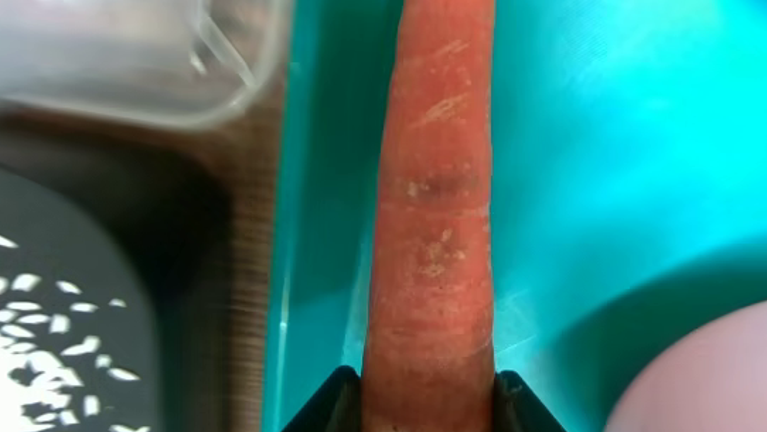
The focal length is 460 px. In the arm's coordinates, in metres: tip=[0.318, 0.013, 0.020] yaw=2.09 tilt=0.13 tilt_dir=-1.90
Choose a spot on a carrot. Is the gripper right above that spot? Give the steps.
Carrot: at (428, 360)
Going straight down, the gripper lands at: (422, 390)
Error right in the picture ≈ 0.003 m
Error up in the picture ≈ 0.017 m
Picture right, in the arm's axes = (cos(yaw), sin(yaw)) = (cos(2.09), sin(2.09)) = (-0.496, 0.868)
Picture up, in the arm's axes = (-sin(yaw), cos(yaw)) = (-0.868, -0.496)
Move = error right × picture right + error up × picture up = 0.003 × (-0.496, 0.868) + 0.017 × (-0.868, -0.496) = (-0.016, -0.006) m
Target = tip + move = (0.318, 0.013) + (-0.016, -0.006) = (0.302, 0.007) m
Distance to move = √((-0.016)² + (-0.006)²) = 0.017 m
Lined up (within 0.02 m)? 0.017 < 0.02, so yes
